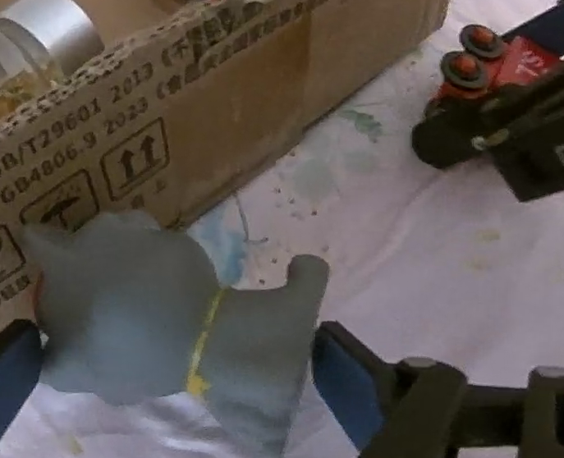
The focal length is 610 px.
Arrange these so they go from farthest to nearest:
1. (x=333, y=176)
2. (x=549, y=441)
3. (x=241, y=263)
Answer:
(x=333, y=176), (x=241, y=263), (x=549, y=441)

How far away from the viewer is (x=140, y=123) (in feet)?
0.48

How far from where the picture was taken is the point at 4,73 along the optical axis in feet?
0.52

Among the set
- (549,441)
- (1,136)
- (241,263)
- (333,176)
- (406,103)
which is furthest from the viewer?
(406,103)

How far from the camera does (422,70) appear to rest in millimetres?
248

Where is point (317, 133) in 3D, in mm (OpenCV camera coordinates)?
(13, -35, 221)

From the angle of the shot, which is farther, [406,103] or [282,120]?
[406,103]

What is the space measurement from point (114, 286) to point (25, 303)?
0.148ft

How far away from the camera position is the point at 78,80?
0.404 feet

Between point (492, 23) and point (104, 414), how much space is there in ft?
0.79

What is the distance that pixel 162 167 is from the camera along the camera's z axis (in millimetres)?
164

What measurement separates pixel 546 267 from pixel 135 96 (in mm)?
145

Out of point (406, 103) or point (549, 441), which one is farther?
point (406, 103)

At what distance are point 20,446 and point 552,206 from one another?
7.61 inches

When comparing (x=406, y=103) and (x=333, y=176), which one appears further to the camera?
(x=406, y=103)

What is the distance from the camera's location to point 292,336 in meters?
0.13

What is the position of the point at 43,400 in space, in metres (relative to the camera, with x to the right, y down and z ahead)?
(-0.066, 0.050, 0.159)

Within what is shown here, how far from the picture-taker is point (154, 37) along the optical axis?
0.13m

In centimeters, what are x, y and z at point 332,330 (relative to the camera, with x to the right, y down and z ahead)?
(1.2, 2.2, 13.4)

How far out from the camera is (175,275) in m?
0.13

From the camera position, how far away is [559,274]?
19.5 cm

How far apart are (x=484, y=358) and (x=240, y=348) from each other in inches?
3.37

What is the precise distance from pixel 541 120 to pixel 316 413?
97mm
